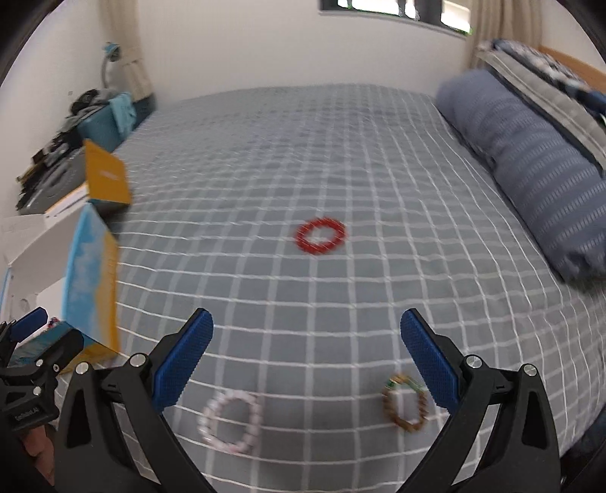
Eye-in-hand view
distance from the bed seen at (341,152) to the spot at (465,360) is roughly 559 mm
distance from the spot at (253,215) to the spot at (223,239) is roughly 69 mm
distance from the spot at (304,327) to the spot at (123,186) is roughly 533 mm
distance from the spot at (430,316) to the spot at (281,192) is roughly 330 mm
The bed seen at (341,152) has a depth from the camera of 547 mm.
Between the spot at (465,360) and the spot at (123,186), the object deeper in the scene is the spot at (123,186).
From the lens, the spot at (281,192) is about 433 mm away.
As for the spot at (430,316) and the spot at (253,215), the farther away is the spot at (253,215).
